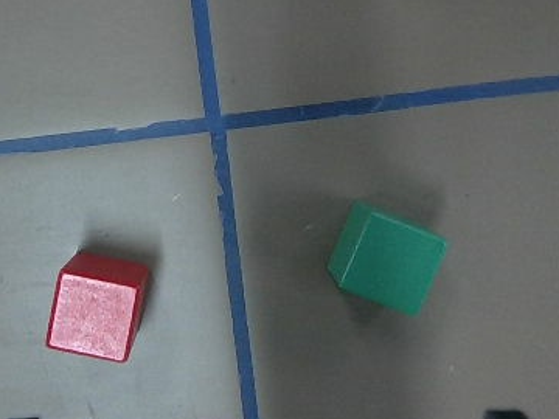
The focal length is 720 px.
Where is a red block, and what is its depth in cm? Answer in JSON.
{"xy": [95, 317], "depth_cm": 40.6}
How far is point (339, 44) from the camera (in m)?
0.435
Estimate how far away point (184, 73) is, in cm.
43.8
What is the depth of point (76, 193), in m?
0.450
